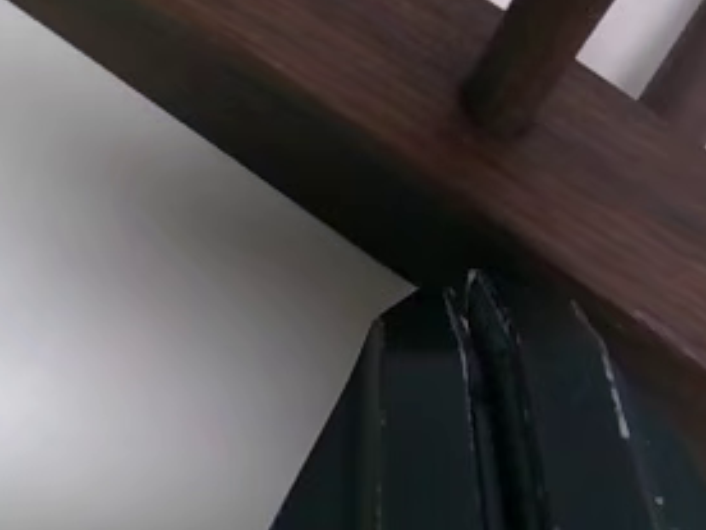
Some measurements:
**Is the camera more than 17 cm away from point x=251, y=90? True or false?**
false

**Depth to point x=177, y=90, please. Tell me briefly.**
The camera is 11.3 cm from point x=177, y=90.

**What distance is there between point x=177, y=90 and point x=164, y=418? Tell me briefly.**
3.6 cm

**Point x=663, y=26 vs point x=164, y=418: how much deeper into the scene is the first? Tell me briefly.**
About 4.3 cm.

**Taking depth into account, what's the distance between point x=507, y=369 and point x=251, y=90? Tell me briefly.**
~4.5 cm

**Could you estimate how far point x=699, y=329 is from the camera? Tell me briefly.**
Its depth is about 9.4 cm.

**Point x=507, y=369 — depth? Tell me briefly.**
The depth is 7.5 cm.

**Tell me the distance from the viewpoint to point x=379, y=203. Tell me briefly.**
That's 10.6 cm.

